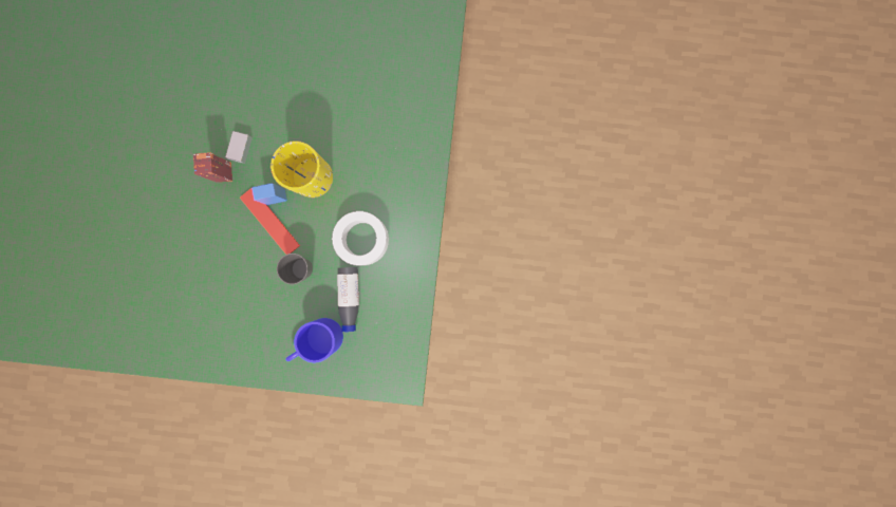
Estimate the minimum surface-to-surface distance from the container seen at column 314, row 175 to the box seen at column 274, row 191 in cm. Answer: 2
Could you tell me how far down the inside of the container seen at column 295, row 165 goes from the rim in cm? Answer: 12
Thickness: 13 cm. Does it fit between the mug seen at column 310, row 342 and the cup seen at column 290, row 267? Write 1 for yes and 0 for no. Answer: 0
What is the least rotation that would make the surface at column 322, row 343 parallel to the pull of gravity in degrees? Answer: 90
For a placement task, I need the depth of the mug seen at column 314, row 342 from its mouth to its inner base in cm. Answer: 8
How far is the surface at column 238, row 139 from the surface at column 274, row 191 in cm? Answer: 17
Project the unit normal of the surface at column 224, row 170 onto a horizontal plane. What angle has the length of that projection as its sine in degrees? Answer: 90
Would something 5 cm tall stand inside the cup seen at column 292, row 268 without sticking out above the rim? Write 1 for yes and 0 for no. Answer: 1
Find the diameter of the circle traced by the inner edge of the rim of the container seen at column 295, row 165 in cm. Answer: 9
